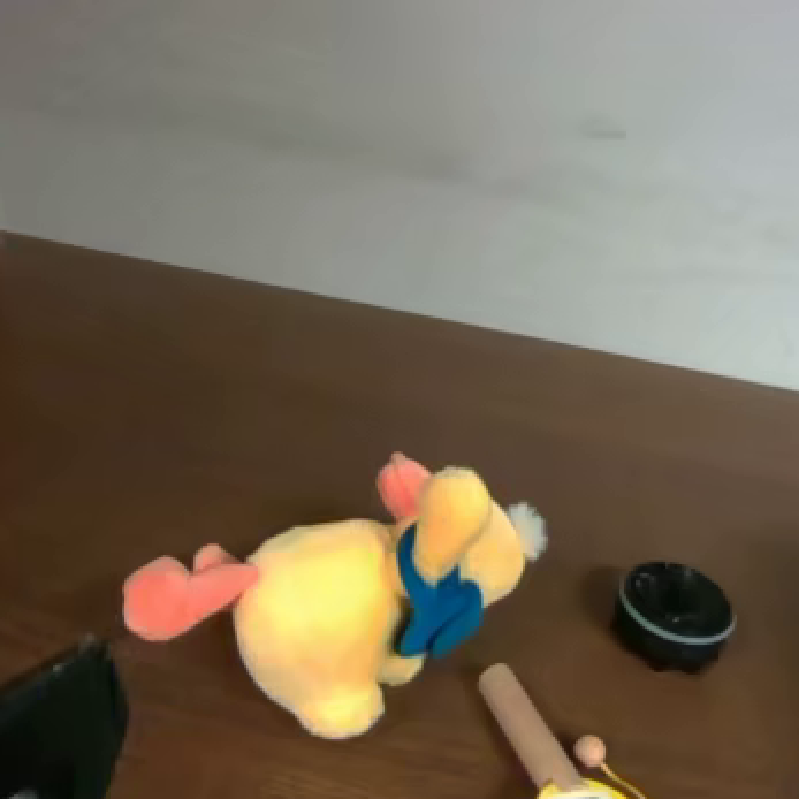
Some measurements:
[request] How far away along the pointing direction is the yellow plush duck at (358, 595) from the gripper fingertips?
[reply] About 140 millimeters.
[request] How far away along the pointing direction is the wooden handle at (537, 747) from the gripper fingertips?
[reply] About 121 millimeters.
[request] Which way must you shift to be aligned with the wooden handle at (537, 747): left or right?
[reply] That's right.
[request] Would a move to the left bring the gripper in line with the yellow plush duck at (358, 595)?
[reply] yes
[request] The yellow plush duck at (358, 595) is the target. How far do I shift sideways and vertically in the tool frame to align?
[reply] You'd move 44 millimeters to the left and 102 millimeters down.
